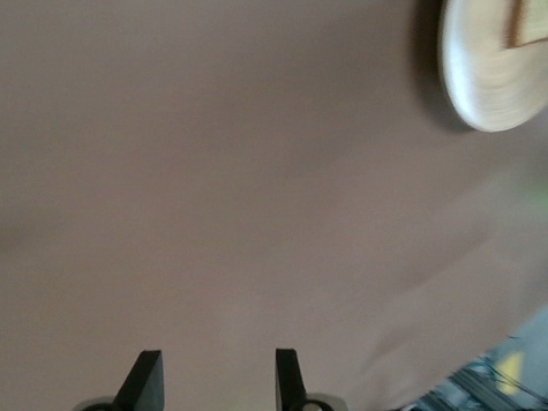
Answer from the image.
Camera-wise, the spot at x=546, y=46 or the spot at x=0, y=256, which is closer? the spot at x=0, y=256
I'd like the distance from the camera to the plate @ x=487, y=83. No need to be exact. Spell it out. sixty-five centimetres
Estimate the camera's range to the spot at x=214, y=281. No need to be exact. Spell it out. fifty-three centimetres
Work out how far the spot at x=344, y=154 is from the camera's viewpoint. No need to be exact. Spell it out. fifty-six centimetres
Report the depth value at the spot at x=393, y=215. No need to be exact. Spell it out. sixty-five centimetres
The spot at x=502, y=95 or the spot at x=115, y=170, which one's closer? the spot at x=115, y=170
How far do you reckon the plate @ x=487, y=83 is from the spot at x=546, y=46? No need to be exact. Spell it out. thirteen centimetres
